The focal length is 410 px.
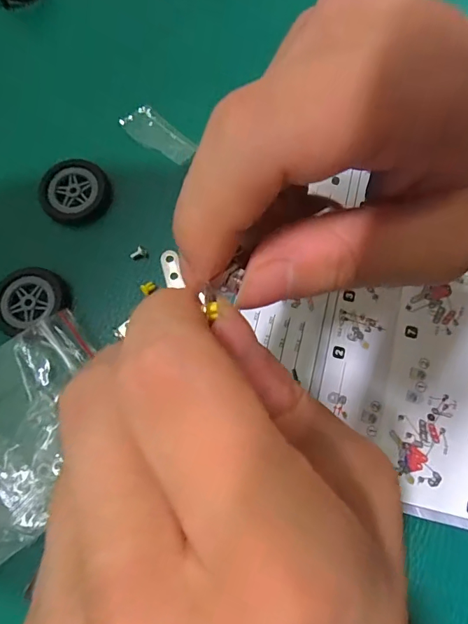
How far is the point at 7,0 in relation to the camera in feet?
0.845

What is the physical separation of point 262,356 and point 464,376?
14.7 centimetres

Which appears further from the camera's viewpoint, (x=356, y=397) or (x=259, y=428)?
(x=356, y=397)

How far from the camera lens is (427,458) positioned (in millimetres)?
196

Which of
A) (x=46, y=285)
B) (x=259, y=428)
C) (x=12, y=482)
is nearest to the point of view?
(x=259, y=428)

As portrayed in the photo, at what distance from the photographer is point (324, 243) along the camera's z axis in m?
0.108

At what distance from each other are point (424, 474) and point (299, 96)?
7.22 inches

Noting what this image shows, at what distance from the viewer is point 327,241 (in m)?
0.108

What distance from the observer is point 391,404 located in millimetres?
202

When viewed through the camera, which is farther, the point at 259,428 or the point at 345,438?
the point at 345,438

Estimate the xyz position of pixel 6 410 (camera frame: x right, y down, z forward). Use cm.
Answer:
(-10.4, 4.5, 19.5)

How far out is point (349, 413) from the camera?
199mm

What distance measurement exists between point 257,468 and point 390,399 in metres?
0.150

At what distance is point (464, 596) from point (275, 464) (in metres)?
0.191

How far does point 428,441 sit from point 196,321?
0.528 ft

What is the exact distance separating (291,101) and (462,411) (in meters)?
0.182

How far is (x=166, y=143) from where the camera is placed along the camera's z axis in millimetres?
237

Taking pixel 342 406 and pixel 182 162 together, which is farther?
pixel 182 162

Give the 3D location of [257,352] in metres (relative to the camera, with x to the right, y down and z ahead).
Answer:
(0.006, 0.010, 0.106)

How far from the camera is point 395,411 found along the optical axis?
0.202 m

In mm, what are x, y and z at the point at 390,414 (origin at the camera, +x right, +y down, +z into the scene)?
(77, 50, 202)

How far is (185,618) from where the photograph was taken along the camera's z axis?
0.066 m

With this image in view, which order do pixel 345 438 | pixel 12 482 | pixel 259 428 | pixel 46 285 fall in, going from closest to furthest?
pixel 259 428 → pixel 345 438 → pixel 12 482 → pixel 46 285
